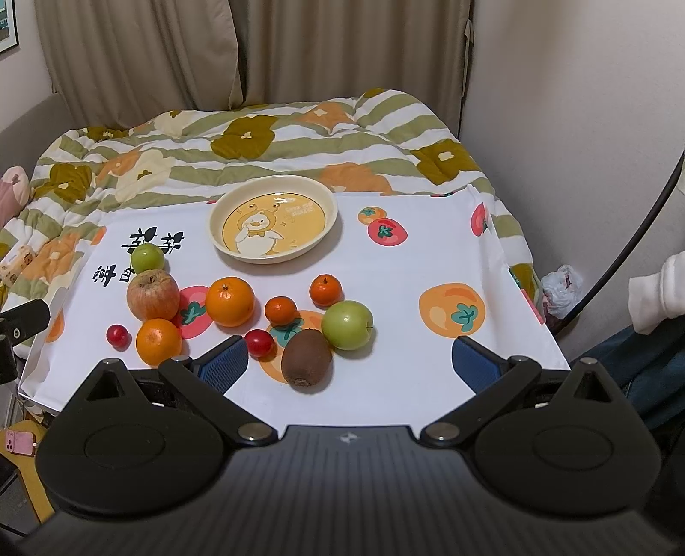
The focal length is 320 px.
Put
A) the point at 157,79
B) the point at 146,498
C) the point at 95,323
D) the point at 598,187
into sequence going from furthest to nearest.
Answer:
the point at 157,79
the point at 598,187
the point at 95,323
the point at 146,498

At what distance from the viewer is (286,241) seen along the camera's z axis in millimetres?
459

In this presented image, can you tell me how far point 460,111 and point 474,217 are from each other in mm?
1188

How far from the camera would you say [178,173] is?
0.917m

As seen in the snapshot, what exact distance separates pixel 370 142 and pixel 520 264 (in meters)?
0.592

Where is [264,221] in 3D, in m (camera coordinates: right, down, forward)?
(-0.130, -0.066, 0.489)

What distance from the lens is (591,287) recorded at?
67.2 cm

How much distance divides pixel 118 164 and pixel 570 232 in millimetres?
1615

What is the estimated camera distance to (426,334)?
1.190 ft

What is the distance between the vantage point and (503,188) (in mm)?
1126

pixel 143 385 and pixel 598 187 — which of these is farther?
pixel 598 187

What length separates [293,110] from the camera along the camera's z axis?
126.8 centimetres

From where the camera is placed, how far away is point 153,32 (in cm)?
95.1

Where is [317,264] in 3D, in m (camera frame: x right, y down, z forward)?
(-0.040, 0.002, 0.438)

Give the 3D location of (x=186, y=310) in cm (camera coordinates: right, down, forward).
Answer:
(-21.1, 6.3, 38.1)

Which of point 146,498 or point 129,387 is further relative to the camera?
point 129,387

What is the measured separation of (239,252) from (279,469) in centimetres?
42.6

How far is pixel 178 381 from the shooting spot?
0.074 meters

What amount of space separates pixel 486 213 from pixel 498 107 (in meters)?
0.889

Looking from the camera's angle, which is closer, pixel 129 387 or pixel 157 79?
pixel 129 387

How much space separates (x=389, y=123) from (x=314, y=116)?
0.294 m

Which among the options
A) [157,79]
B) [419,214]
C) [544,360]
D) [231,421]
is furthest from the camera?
[157,79]

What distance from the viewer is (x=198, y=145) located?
104.1cm
